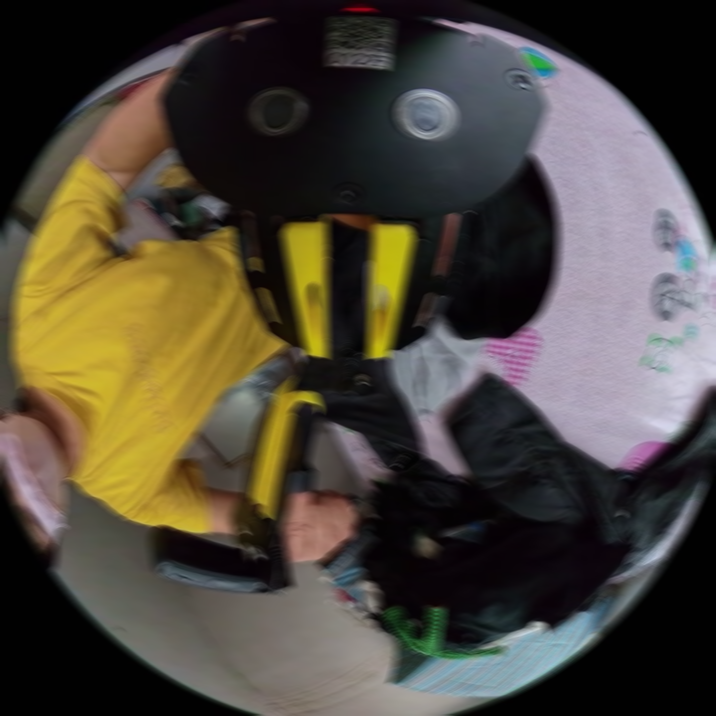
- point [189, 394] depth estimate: 27.8 centimetres
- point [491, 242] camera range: 17.1 centimetres
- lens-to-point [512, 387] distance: 25.2 centimetres
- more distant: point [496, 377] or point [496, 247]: point [496, 377]
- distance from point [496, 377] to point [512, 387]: 2.9 centimetres
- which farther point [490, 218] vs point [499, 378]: point [499, 378]
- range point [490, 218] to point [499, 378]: 21.3 centimetres
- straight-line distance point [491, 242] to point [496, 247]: 0.9 centimetres
